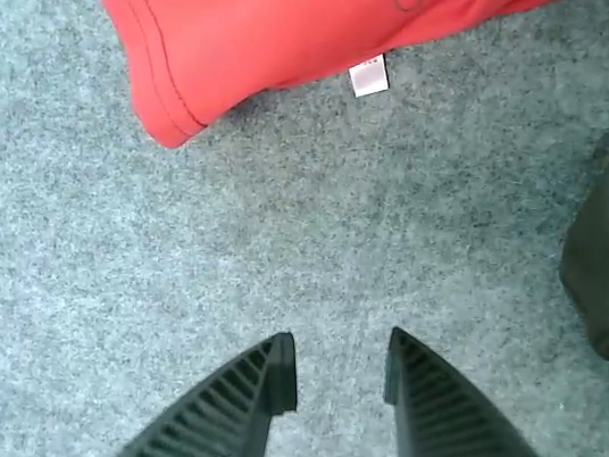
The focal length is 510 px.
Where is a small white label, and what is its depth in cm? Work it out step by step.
Pixel: (368, 76)
Edges: (351, 80), (387, 71)
Size in the image = sqrt((387 - 351)^2 + (80 - 71)^2) = 37 px
Actual size: about 1.5 cm
Distance = focal length * actual size / size in the image = 510 * 1.5 / 37 = 20.7 cm
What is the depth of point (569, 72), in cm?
20.7
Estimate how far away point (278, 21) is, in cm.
16.4
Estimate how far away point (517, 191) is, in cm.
21.3
